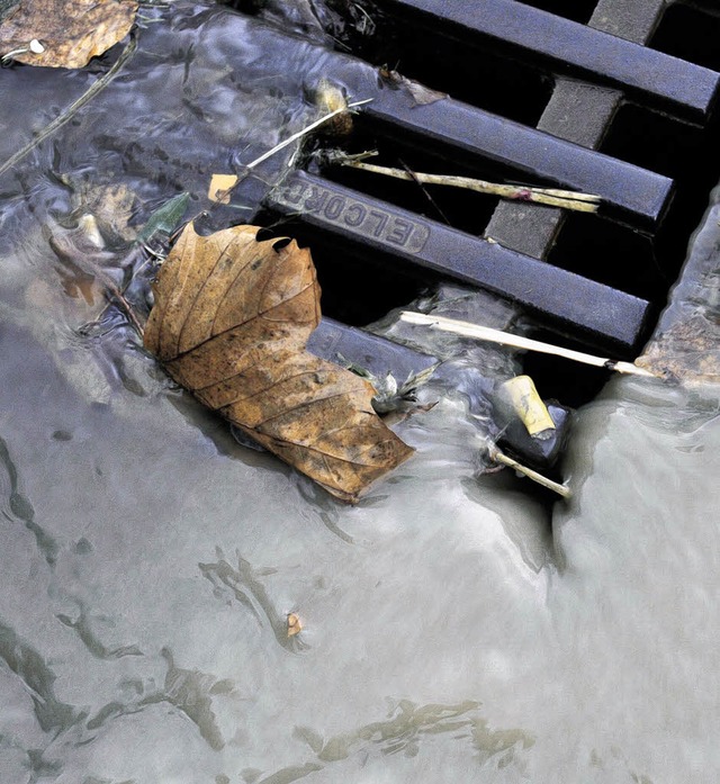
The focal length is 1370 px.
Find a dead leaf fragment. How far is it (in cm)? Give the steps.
Pixel: (264, 357)
Opposite edges: (177, 244), (368, 483)
Size in pixels = sqrt((368 - 177)^2 + (483 - 244)^2) = 306 px
True size: about 11.1 cm
Distance = focal length * true size / size in pixels = 1370 * 11.1 / 306 = 49.7 cm
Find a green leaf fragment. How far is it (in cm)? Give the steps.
Pixel: (165, 217)
Opposite edges: (140, 242), (189, 195)
Size in pixels = sqrt((189 - 140)^2 + (242 - 195)^2) = 68 px
True size: about 2.7 cm
Distance = focal length * true size / size in pixels = 1370 * 2.7 / 68 = 54.4 cm
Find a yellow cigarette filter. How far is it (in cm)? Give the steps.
Pixel: (528, 405)
Opposite edges: (511, 378), (548, 434)
Size in pixels = sqrt((548 - 511)^2 + (434 - 378)^2) = 67 px
True size: about 2.5 cm
Distance = focal length * true size / size in pixels = 1370 * 2.5 / 67 = 51.1 cm
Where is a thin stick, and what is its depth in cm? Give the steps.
Pixel: (520, 342)
Opposite edges: (401, 315), (655, 376)
Size in pixels = sqrt((655 - 401)^2 + (376 - 315)^2) = 261 px
True size: about 9.9 cm
Distance = focal length * true size / size in pixels = 1370 * 9.9 / 261 = 52.0 cm
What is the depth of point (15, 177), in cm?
55.1
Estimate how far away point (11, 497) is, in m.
0.495
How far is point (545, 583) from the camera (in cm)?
47.5
